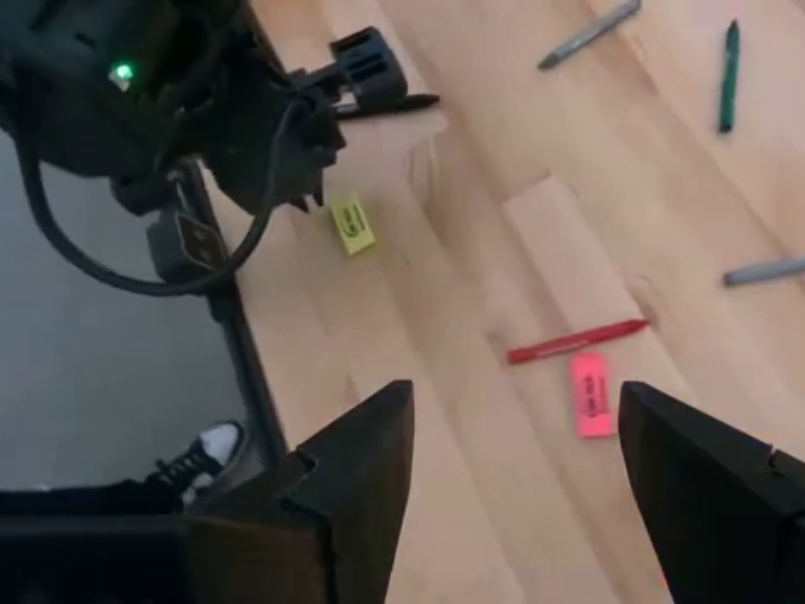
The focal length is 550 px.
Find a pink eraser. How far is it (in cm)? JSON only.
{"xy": [589, 364], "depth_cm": 32.8}
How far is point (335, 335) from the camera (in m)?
0.378
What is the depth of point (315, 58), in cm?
46.2
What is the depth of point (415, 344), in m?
0.363
